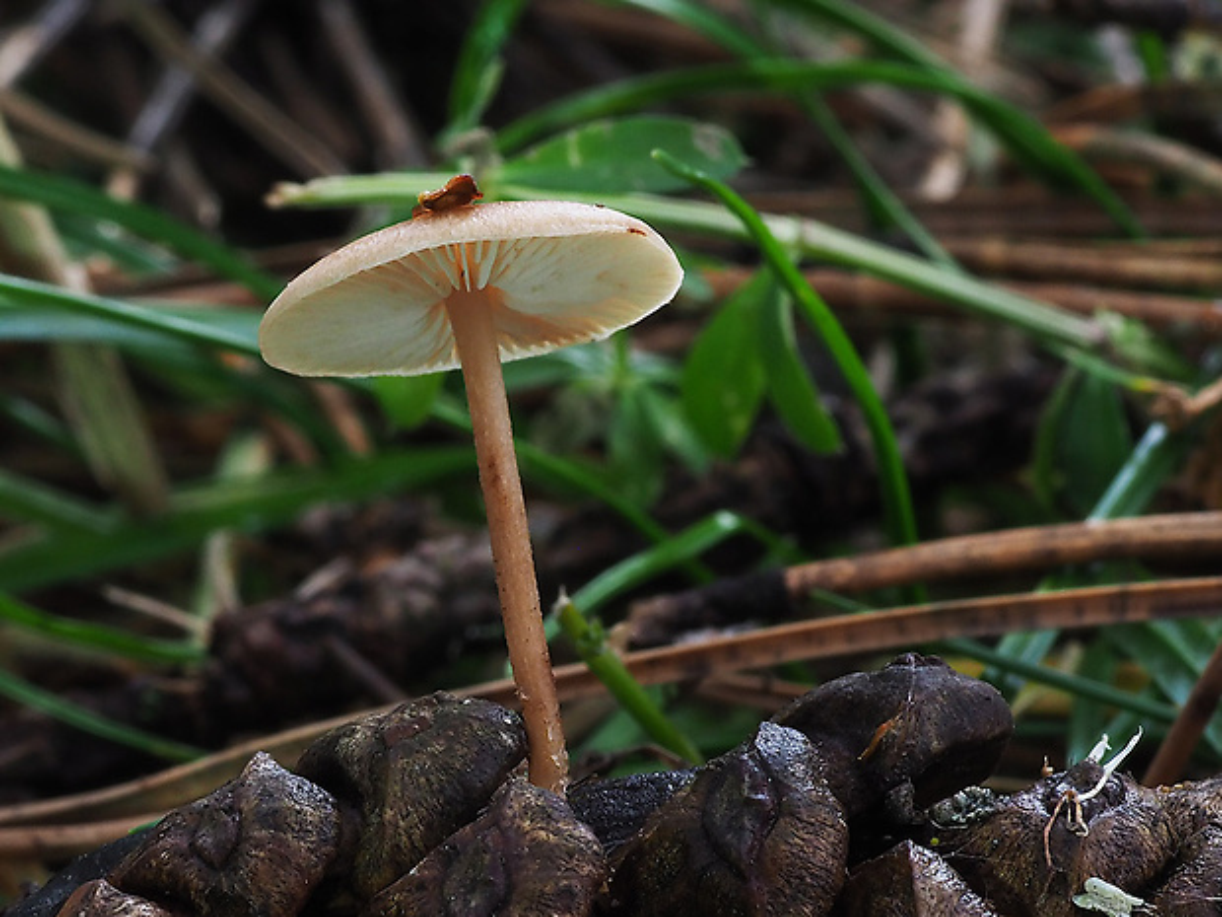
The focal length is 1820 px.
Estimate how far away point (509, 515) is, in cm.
11.8
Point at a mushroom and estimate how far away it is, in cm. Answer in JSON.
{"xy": [472, 330], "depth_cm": 12.0}
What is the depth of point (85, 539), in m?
0.174
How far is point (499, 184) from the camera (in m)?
0.142
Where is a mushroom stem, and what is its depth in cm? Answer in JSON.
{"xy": [509, 535], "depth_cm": 11.7}
